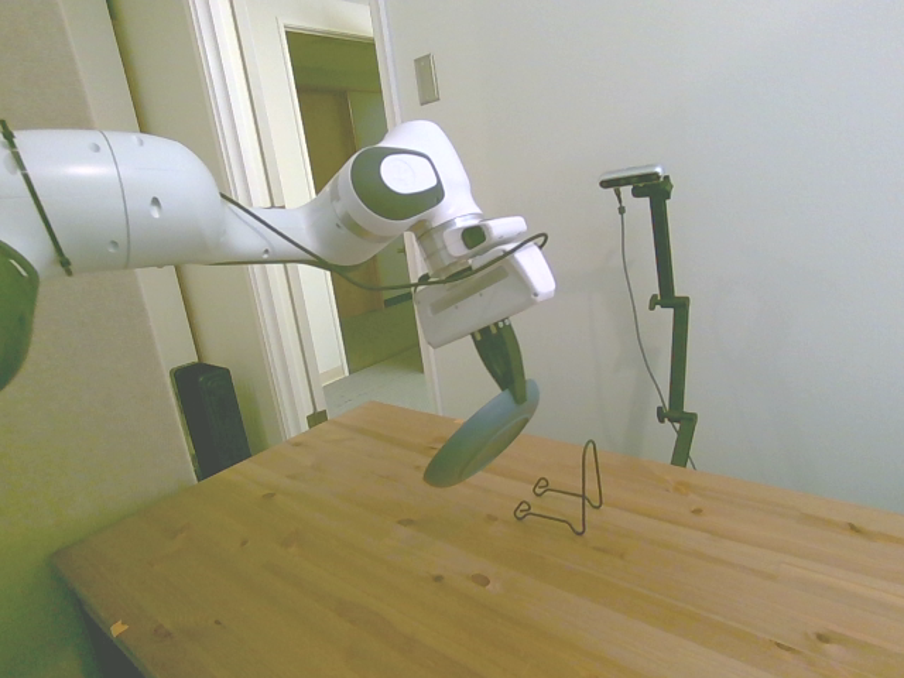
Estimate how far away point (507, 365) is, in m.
0.646
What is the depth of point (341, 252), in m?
0.637
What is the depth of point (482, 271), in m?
0.630
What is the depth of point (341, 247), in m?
0.629
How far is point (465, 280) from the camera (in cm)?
65.0
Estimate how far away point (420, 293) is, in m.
0.709
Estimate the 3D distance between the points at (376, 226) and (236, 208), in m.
0.148
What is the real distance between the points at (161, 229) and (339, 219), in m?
0.200
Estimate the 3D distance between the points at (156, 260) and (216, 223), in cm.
5.8
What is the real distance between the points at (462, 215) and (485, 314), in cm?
11.7
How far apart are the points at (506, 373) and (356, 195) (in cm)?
26.2
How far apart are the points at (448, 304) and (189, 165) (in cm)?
32.6
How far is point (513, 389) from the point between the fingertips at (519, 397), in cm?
1.8
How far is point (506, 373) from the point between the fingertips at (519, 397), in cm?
3.5
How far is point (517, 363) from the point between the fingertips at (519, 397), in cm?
4.2
